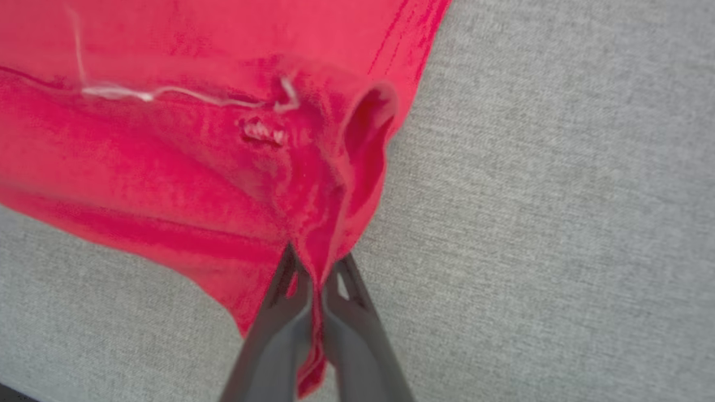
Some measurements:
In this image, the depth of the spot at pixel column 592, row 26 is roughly 0.156 metres.
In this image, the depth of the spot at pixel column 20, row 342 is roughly 0.163 metres.
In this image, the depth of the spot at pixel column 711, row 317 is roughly 0.148 metres.
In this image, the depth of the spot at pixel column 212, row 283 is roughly 0.146 metres.
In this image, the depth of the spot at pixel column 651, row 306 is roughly 0.148 metres.
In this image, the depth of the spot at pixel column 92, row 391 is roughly 0.161 metres.
